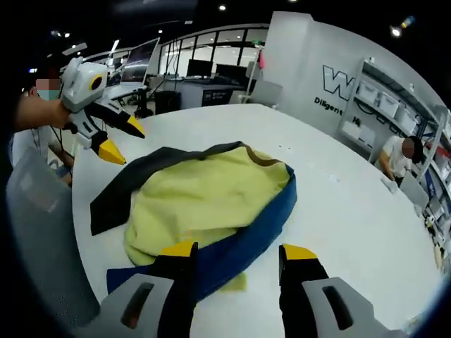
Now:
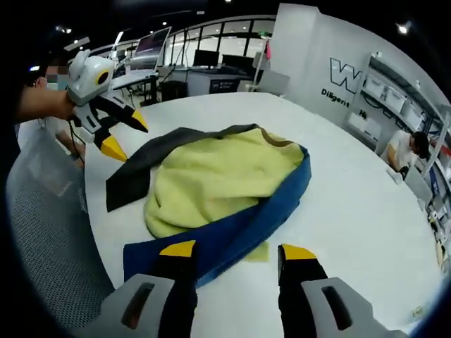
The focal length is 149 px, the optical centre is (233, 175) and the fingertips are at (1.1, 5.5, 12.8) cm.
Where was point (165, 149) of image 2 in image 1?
[145, 172]
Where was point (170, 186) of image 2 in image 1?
[148, 214]
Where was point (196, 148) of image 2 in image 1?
[176, 171]
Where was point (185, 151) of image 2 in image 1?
[165, 175]
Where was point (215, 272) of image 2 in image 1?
[199, 297]
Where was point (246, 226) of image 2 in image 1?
[224, 256]
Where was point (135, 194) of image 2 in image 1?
[117, 219]
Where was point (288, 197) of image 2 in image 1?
[270, 224]
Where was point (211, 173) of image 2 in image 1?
[190, 199]
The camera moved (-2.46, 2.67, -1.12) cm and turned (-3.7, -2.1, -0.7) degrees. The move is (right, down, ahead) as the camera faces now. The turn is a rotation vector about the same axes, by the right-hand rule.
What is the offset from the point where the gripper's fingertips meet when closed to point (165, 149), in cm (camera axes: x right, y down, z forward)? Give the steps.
Same point in image 1: (145, 172)
Lens distortion: too large to triangulate
Depth ≈ 26.2 cm
Right of the camera ≈ -13.1 cm
Down from the camera ≈ -5.1 cm
Offset = (right, down, depth) − fingertips = (-13.1, -5.1, 26.2) − (1.1, 5.5, 12.8) = (-14.2, -10.6, 13.4) cm
Between the fingers? no
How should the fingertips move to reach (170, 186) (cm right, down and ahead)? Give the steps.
Same point in image 1: (148, 214)
Lens distortion: too large to triangulate
Depth ≈ 19.5 cm
Right of the camera ≈ -8.8 cm
Down from the camera ≈ 1.4 cm
Offset = (right, down, depth) − fingertips = (-8.8, 1.4, 19.5) − (1.1, 5.5, 12.8) = (-9.9, -4.1, 6.7) cm
Between the fingers? no
